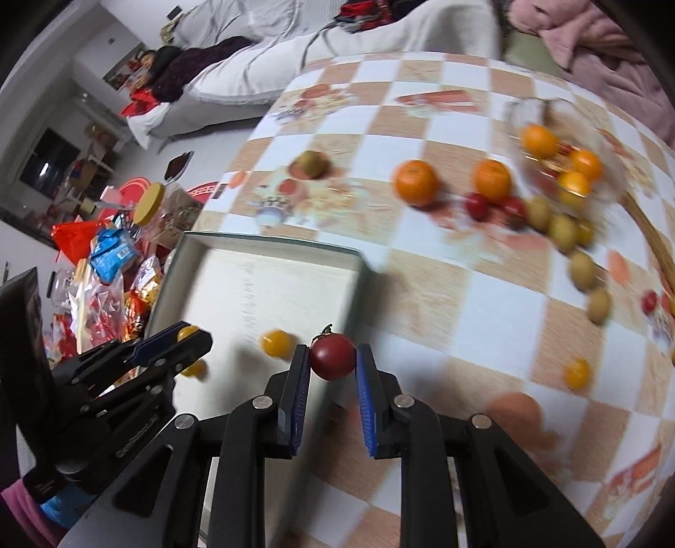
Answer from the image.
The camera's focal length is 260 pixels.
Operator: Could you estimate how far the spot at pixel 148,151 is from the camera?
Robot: About 227.1cm.
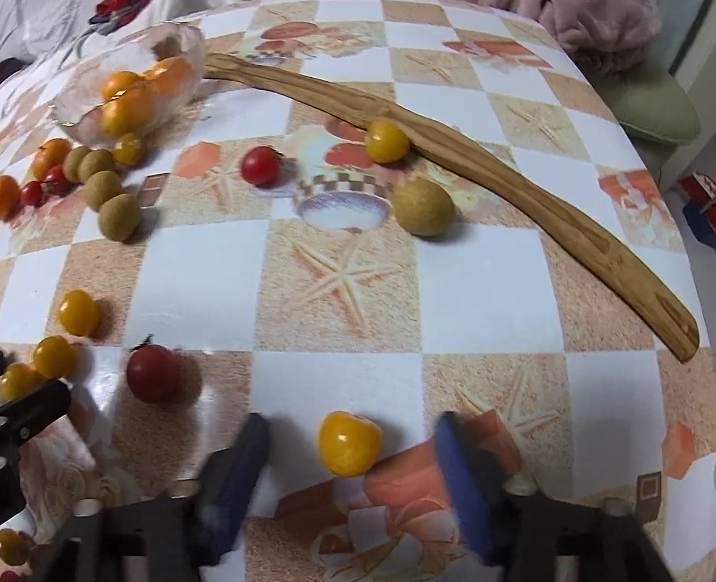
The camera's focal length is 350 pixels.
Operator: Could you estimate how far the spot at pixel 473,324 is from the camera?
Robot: About 13.8cm.
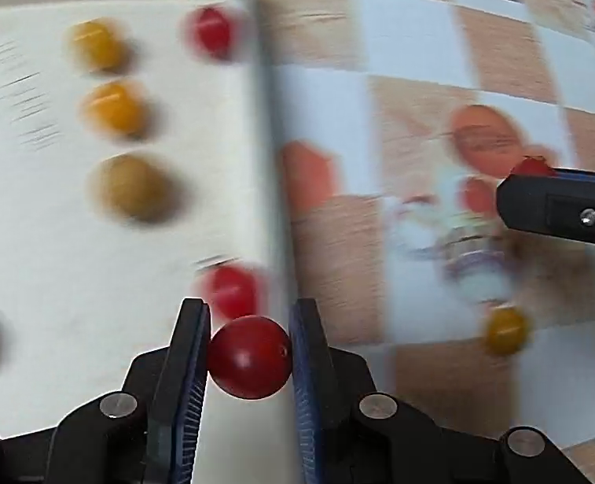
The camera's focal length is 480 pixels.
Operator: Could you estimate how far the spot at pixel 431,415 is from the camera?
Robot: About 19.3cm.
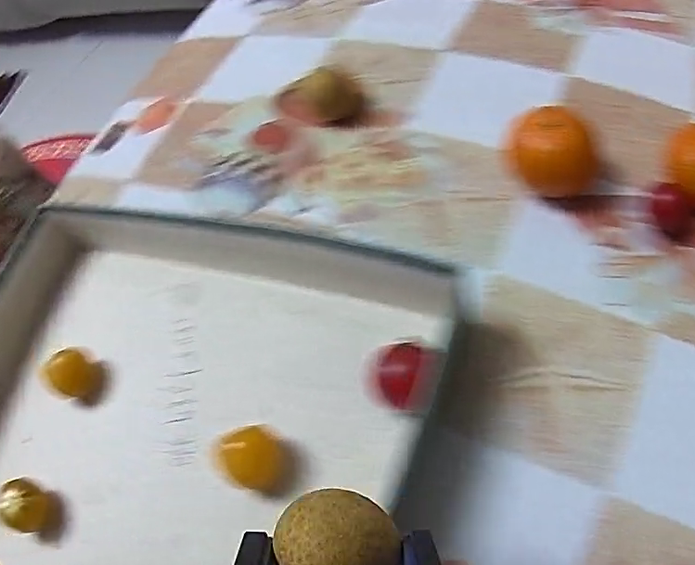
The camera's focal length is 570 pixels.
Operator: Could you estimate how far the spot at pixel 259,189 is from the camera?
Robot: About 26.8cm.
